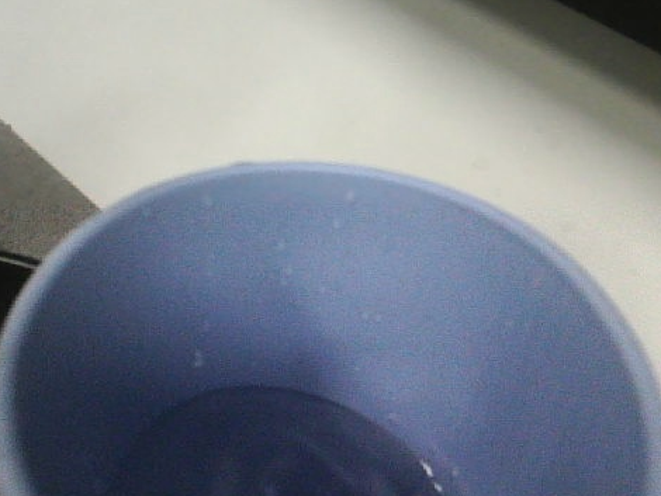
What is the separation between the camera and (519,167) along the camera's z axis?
0.37 metres

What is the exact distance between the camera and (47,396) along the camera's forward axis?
0.274ft

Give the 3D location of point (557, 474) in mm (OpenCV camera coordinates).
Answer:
(29, 29, 89)

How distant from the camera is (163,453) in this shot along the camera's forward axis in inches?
4.01

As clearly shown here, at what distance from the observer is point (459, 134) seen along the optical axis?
379 mm

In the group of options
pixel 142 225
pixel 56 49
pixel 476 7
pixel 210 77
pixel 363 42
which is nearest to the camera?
pixel 142 225

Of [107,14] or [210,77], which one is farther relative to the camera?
[107,14]

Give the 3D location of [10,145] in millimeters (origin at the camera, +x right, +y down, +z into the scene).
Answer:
(-275, -88, 593)

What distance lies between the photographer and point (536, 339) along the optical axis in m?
0.10

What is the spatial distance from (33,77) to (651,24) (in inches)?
18.97

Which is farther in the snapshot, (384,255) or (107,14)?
(107,14)

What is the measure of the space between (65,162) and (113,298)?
1.709 ft

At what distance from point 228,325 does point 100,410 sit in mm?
25

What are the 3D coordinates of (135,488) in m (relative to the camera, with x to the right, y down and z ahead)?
(-0.029, 0.035, 0.100)

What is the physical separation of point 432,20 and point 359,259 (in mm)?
294

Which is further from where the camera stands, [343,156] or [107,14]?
[107,14]

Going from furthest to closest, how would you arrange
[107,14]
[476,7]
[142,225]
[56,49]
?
[56,49] > [107,14] > [476,7] > [142,225]

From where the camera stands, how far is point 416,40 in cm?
38.0

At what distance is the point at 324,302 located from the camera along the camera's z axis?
0.376 ft

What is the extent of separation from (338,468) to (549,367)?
43mm

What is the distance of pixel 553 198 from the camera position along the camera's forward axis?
14.19 inches

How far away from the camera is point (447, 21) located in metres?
0.37

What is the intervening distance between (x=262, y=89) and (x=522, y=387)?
1.221 ft
